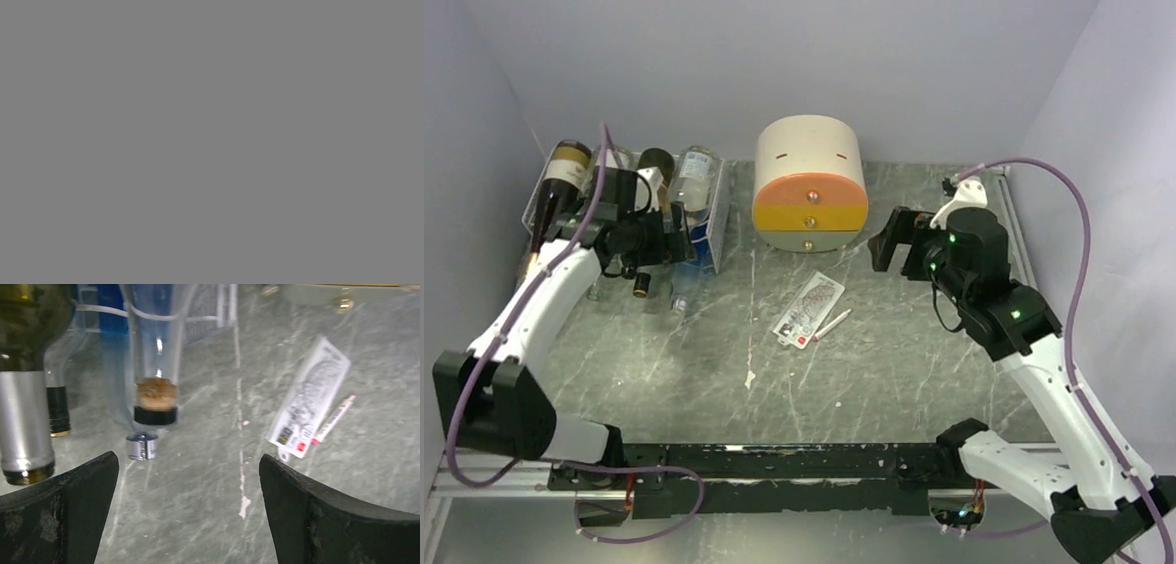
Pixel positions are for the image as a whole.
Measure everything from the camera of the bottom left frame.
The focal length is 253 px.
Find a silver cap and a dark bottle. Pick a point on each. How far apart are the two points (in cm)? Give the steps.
Silver cap: pixel (142, 447), depth ~ 26.3 cm
Dark bottle: pixel (10, 342), depth ~ 13.0 cm
Gap across the image ~ 7.7 cm
Depth gap = 26.3 - 13.0 = 13.3 cm
Straight-line distance = sqrt(gap across the image**2 + depth gap**2) = sqrt(7.7**2 + 13.3**2) = 15.4 cm
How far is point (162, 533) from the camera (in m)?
0.349
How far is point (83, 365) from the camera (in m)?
0.279
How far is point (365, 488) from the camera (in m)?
0.471
